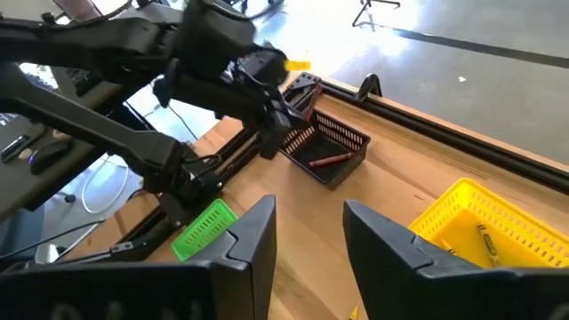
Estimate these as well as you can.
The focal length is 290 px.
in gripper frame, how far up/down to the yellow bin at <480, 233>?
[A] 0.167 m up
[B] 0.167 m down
B

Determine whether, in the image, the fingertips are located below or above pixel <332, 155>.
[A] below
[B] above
A

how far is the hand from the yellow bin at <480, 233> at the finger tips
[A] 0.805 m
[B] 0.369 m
B

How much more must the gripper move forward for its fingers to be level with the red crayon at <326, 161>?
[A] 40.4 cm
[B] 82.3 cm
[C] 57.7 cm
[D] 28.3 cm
A

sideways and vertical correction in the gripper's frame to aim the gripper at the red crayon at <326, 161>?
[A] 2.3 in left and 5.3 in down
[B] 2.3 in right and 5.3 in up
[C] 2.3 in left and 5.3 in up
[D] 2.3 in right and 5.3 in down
D

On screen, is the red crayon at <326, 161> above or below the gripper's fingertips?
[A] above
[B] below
A

